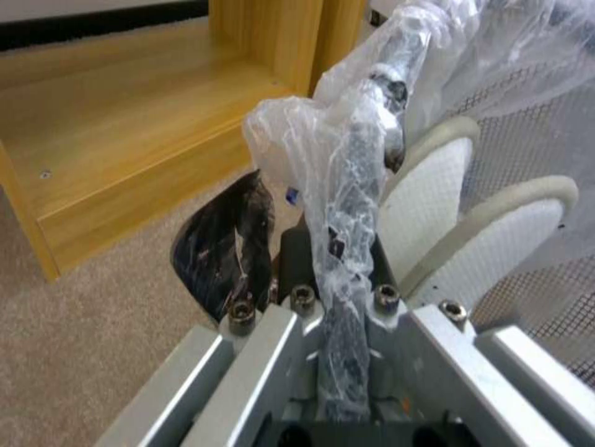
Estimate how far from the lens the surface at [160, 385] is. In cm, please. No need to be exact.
7 centimetres
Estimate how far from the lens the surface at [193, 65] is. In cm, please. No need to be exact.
69 centimetres
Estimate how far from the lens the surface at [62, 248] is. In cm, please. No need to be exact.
42 centimetres
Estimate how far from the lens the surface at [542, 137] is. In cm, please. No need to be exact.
16 centimetres
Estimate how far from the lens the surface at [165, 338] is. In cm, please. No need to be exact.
42 centimetres
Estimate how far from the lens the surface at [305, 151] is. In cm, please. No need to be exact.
11 centimetres
